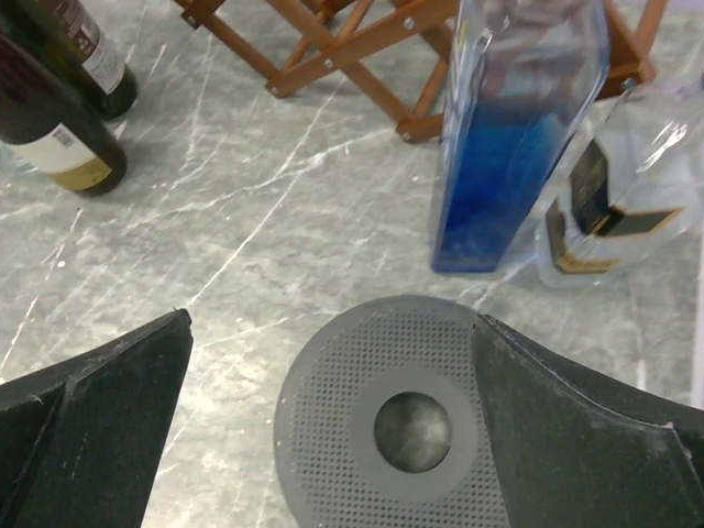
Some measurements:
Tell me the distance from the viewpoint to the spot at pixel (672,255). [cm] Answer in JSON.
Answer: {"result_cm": 42.7}
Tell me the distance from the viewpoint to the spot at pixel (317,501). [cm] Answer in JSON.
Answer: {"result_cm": 32.6}
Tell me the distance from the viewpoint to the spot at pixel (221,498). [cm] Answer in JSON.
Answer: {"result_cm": 39.3}
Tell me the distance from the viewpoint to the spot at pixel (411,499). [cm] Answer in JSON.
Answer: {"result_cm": 32.1}
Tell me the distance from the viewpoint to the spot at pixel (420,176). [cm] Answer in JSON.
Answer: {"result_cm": 47.7}
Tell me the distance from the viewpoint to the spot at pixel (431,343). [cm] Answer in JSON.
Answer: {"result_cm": 35.6}
